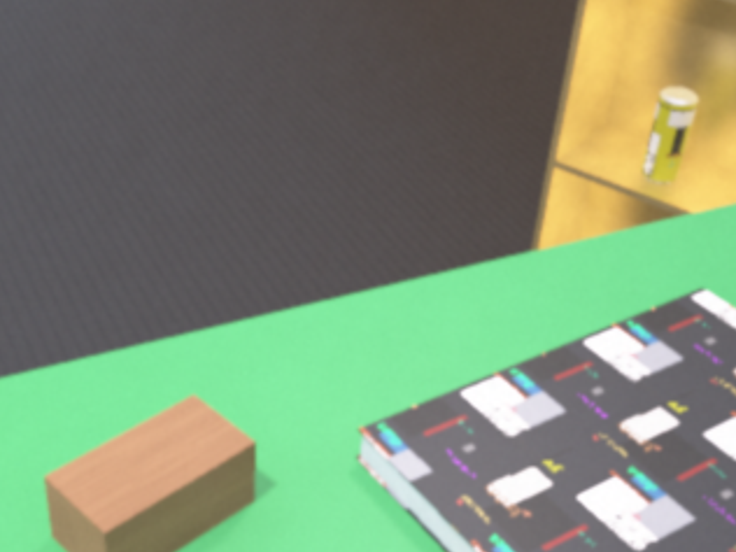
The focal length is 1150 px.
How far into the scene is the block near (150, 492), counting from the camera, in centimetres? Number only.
49.0

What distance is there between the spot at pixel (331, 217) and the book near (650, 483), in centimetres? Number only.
167.9

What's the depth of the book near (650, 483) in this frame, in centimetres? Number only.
54.9

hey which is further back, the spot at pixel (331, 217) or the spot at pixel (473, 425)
spot at pixel (331, 217)

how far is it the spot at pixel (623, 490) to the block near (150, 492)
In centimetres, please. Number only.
22.1

